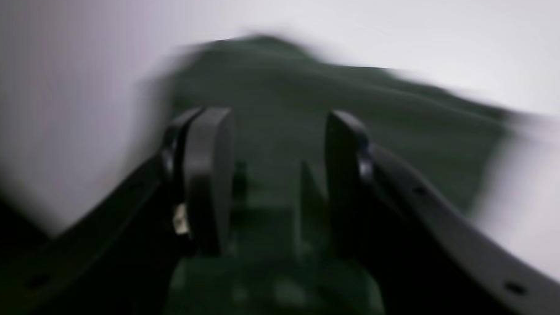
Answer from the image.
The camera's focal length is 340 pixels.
estimated depth of point (148, 60) ... 26.5 cm
estimated depth of point (301, 126) ... 21.8 cm
estimated depth of point (412, 91) ... 21.9 cm
estimated depth of point (376, 180) ... 8.4 cm
